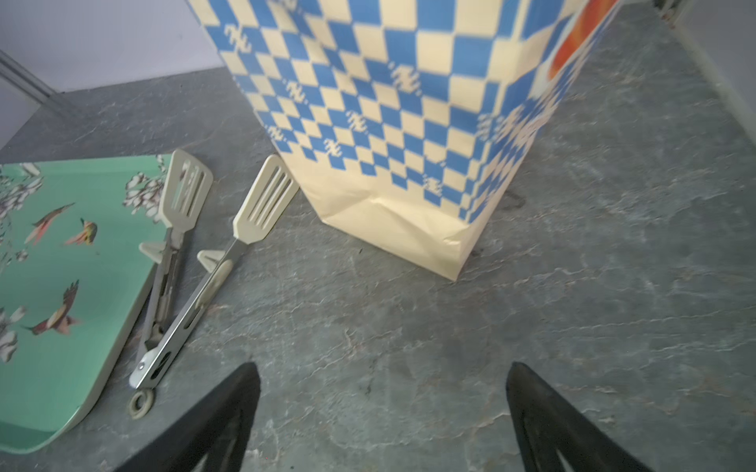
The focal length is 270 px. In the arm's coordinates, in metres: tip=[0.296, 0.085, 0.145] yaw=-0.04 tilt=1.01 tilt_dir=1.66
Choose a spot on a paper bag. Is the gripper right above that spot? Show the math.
Paper bag: pixel (403, 97)
Going straight down, the gripper lands at: (412, 386)
Error right in the image ≈ 0.017 m (measured in the arm's xy plane; from this camera angle, the point appears left of the landing spot)
Error up in the image ≈ 0.093 m
Image right, in the arm's axes = (cos(yaw), sin(yaw)) = (cos(-0.04), sin(-0.04)) = (0.999, -0.040)
Image up, in the arm's axes = (-sin(yaw), cos(yaw)) = (0.040, 0.999)
Move = error right × image right + error up × image up = 0.017 × (0.999, -0.040) + 0.093 × (0.040, 0.999) = (0.021, 0.092) m
New position = tip + move = (0.296, 0.085) + (0.021, 0.092) = (0.317, 0.177) m
Length of the move = √(0.021² + 0.092²) = 0.094 m
Lined up (within 0.02 m)? 0.094 ≥ 0.02, so no
